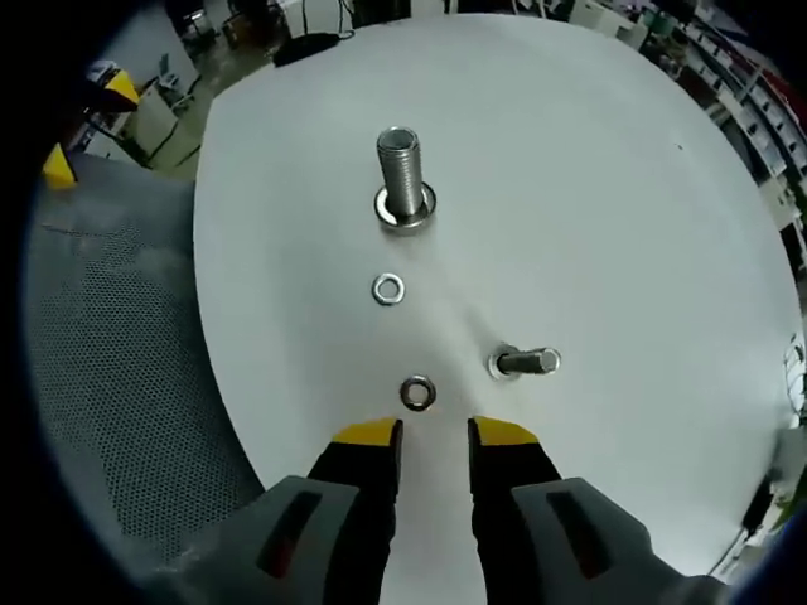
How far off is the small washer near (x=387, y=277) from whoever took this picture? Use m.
Around 0.154 m
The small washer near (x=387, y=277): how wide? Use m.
Around 0.018 m
